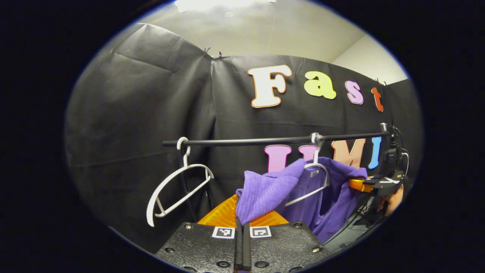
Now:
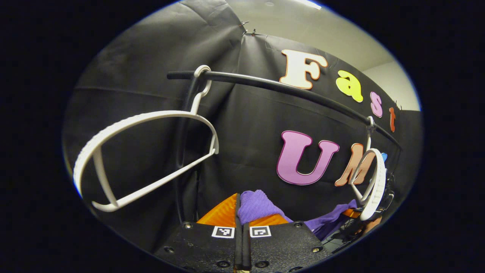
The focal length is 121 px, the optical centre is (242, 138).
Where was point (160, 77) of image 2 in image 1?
[157, 139]
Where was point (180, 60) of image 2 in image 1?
[165, 120]
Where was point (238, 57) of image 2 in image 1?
[212, 91]
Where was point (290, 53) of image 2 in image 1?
[255, 72]
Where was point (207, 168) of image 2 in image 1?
[213, 187]
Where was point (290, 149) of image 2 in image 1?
[274, 160]
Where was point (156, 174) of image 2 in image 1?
[176, 198]
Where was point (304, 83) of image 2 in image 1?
[273, 99]
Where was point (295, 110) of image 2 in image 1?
[270, 126]
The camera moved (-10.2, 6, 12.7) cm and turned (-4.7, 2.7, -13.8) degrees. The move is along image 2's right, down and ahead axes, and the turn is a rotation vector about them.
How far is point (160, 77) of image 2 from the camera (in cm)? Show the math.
Match in image 1: (157, 139)
Lens distortion: too large to triangulate
Depth by eye ≈ 18.9 cm
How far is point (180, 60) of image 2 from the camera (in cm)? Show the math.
Match in image 1: (165, 120)
Lens distortion: too large to triangulate
Depth by eye ≈ 21.7 cm
